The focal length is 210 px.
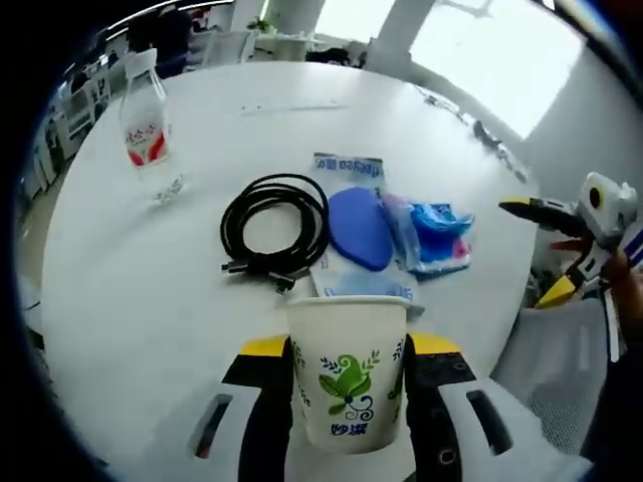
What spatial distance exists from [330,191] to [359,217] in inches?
1.93

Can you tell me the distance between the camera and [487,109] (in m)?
1.48

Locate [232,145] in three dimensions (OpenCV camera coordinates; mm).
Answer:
(-165, -152, 263)

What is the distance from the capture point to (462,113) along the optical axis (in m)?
1.12

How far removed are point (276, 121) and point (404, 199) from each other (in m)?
0.27

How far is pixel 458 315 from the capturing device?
223mm

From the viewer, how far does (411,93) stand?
0.84m

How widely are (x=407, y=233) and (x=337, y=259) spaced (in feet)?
0.26

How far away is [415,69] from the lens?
1826 millimetres

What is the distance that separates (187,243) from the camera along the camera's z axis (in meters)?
0.17

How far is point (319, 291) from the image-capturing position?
176 mm

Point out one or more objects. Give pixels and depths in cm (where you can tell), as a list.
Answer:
- white wipes packet (347, 166): 27.3 cm
- blue plastic packet (437, 230): 23.2 cm
- round white table (120, 301)
- water bottle (147, 126)
- white paper cup (347, 377): 8.3 cm
- coiled black cable (276, 226)

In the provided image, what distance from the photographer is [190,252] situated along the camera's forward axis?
0.554 feet

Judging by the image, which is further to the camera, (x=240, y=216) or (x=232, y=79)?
(x=232, y=79)

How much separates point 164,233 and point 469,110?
259.1 cm

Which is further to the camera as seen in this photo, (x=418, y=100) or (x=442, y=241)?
(x=418, y=100)

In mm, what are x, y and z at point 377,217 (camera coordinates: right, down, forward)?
(41, -34, 249)

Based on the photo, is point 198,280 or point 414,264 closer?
point 198,280
